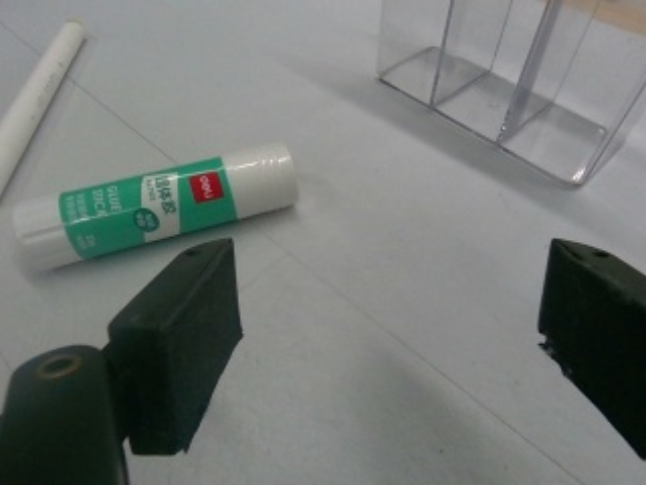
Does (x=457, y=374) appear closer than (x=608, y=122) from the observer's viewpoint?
Yes

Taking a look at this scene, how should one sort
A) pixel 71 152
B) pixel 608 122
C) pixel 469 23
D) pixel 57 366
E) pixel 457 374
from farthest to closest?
pixel 71 152 > pixel 469 23 > pixel 608 122 > pixel 457 374 > pixel 57 366

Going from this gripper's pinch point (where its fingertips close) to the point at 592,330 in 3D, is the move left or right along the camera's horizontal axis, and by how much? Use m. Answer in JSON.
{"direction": "right", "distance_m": 0.034}

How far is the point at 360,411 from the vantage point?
0.438 ft

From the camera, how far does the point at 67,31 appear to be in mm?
262

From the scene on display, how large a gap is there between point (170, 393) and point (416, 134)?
0.18 meters

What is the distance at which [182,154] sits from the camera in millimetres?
209

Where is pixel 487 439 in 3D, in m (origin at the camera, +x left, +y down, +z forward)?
(-0.049, 0.059, 0.127)

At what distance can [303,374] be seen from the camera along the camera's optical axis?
14.1 centimetres

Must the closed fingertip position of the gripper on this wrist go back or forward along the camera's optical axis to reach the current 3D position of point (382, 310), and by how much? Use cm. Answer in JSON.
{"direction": "forward", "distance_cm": 4.4}

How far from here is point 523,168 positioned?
203mm

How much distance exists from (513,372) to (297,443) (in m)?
0.07

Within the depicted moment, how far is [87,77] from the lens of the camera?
9.90 inches

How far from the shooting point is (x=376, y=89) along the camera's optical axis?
244 mm

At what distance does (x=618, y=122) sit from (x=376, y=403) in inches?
5.63

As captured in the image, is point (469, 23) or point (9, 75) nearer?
point (469, 23)

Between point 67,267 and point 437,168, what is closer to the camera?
point 67,267

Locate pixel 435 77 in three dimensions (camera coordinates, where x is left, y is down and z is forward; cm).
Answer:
(-5.7, -8.3, 21.8)

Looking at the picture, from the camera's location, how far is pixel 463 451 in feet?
0.41

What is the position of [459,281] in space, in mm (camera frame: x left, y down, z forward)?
(-52, 15, 162)

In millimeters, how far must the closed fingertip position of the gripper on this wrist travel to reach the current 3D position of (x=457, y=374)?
54

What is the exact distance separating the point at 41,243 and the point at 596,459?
7.45 inches

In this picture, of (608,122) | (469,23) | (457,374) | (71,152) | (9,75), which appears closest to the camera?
(457,374)

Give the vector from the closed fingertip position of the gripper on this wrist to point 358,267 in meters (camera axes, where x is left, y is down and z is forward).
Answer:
(0.002, 0.003, 0.056)

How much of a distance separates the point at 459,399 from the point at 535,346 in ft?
0.11

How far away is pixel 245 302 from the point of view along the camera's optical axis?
15.8 centimetres

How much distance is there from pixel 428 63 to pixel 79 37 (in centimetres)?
20.5
